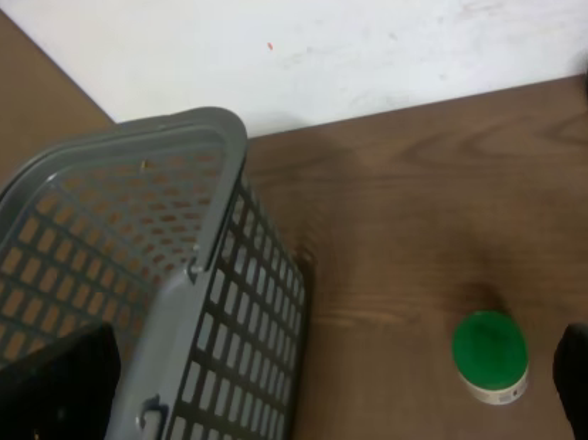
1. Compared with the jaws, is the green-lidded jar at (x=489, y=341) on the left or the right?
Measured against the claw, the green-lidded jar at (x=489, y=341) lies right.
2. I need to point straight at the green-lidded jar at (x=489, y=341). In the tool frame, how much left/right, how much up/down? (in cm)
The alignment correction needed for the green-lidded jar at (x=489, y=341) in the gripper's own frame is 14.0 cm right and 23.6 cm down.
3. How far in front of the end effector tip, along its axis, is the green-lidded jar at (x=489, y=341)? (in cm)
Counting only the direction the gripper points, the green-lidded jar at (x=489, y=341) is ahead of the jaw tips by 24.0 cm.
